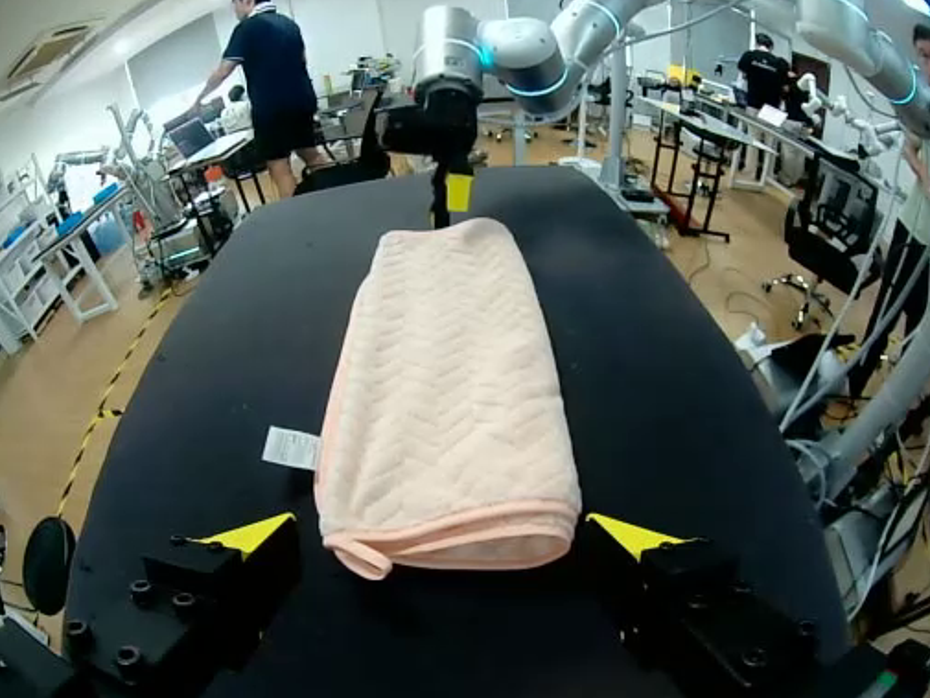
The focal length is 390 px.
Tell me if the towel at (446,468) would slide into a 7 cm opening without touching the sides.
no
Of the towel at (446,468) and the label at (286,446), which lies nearer to the camera? Reply in plain English.
Of the towel at (446,468) and the label at (286,446), the lower depth value goes to the towel.
